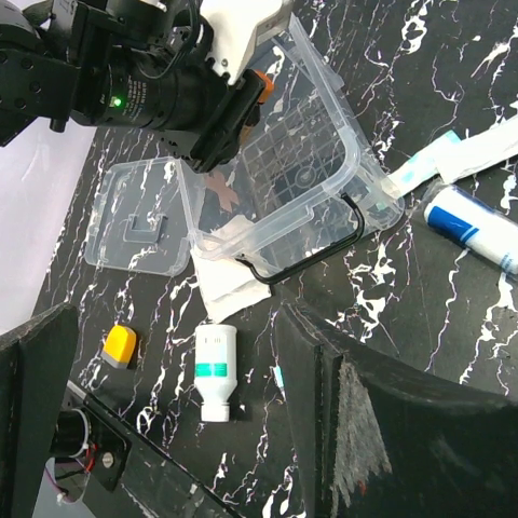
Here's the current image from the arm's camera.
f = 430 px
2 cm wide hole, the bottle at 216,340 pass or not
No
camera to the green label at 204,369 distance pls
44.3 cm
What's the end-to-end length of the bottle at 216,340?
9.8 cm
the depth at the bottle at 216,340?
44.8 cm
